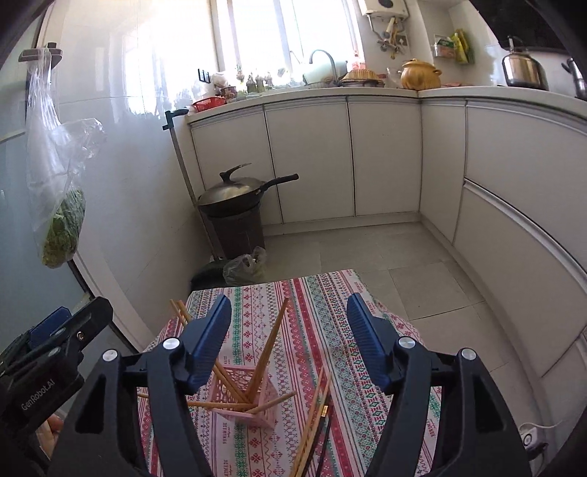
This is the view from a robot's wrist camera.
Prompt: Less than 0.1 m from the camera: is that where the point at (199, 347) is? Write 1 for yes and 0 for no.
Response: 1

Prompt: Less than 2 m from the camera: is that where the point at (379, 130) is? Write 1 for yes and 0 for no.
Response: 1

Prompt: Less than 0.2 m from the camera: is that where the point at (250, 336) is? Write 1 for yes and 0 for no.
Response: 0

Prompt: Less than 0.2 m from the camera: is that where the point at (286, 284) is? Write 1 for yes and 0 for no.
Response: 0

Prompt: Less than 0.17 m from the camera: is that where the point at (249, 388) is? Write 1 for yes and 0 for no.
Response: 0

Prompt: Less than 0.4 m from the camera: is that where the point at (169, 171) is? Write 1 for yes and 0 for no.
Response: 0

